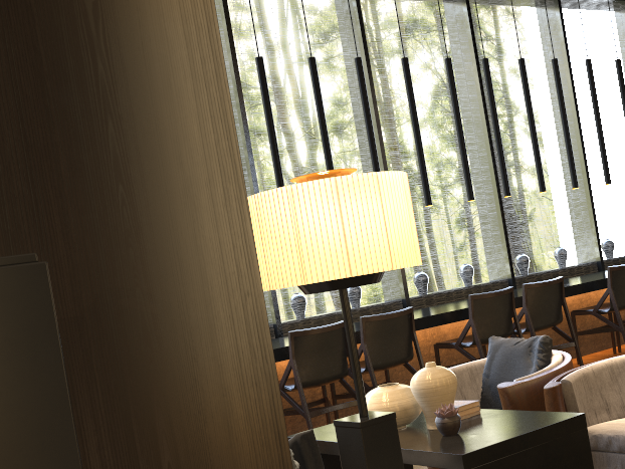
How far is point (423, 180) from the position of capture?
7.50 m

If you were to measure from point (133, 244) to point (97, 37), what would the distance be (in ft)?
1.23

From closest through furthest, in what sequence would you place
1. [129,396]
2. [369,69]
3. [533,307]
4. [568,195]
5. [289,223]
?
1. [129,396]
2. [289,223]
3. [533,307]
4. [369,69]
5. [568,195]

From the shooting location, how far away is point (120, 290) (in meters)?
1.58

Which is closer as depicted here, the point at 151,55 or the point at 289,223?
the point at 151,55

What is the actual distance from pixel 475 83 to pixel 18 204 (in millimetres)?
8651

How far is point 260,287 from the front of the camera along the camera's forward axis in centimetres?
174

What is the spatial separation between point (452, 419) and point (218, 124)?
1.62 metres

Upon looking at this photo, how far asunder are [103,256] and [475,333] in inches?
206

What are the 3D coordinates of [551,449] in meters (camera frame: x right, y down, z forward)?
(0.78, 0.71, 2.87)

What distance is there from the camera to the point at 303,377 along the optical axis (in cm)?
571

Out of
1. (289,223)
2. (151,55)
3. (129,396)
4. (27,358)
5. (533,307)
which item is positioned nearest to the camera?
(27,358)

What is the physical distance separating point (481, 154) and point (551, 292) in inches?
116

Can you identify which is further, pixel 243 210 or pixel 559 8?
pixel 559 8

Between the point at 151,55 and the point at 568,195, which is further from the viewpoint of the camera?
the point at 568,195

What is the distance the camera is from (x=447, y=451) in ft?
8.99

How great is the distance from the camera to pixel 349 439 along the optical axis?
1.96m

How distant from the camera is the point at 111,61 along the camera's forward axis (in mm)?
1633

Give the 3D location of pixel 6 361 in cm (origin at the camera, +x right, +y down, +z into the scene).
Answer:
(-40, 17, 118)

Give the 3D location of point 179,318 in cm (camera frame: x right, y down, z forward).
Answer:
(-24, 16, 163)

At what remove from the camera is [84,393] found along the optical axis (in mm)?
1521

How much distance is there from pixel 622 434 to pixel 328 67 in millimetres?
5915

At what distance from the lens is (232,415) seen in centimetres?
167
